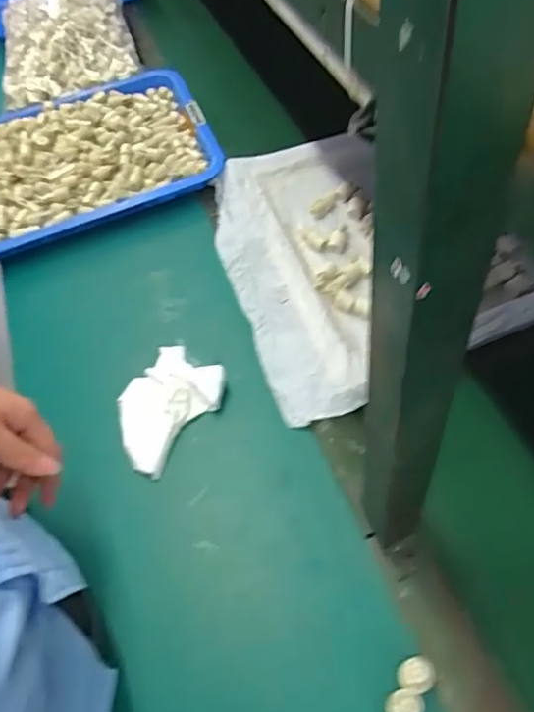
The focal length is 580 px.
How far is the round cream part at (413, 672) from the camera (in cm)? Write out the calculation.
Endpoints: (396, 674), (435, 674)
Physical span ≈ 3.2 cm
Span in the image = 435 - 396 = 39 px
Distance = focal length × physical span / span in the image = 580 × 3.2 / 39 = 47.6 cm
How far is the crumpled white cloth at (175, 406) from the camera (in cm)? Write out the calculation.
Endpoints: (221, 365), (132, 467)
Physical span ≈ 15.2 cm
Span in the image = √((221 - 132)² + (467 - 365)²) = 135 px
Distance = focal length × physical span / span in the image = 580 × 15.2 / 135 = 65.3 cm
